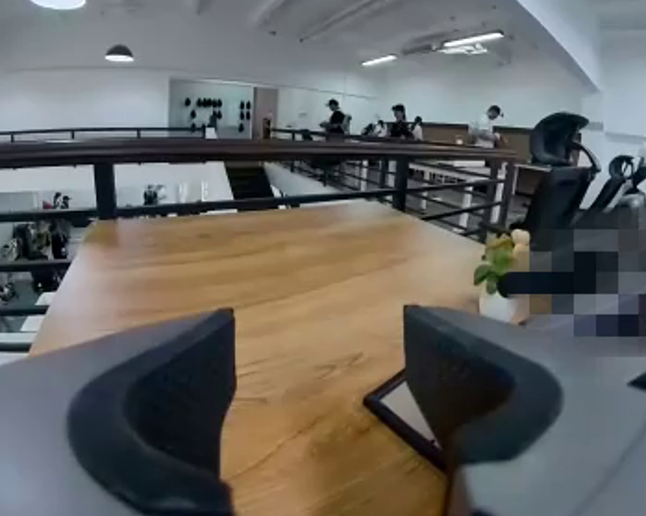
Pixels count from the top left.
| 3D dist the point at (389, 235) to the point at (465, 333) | 74.3 centimetres. |
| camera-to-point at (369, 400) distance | 31.2 centimetres. |
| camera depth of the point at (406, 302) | 50.6 centimetres. |
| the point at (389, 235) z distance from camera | 79.4 centimetres. |
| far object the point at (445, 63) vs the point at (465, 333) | The point at (445, 63). |
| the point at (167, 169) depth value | 479.5 centimetres. |
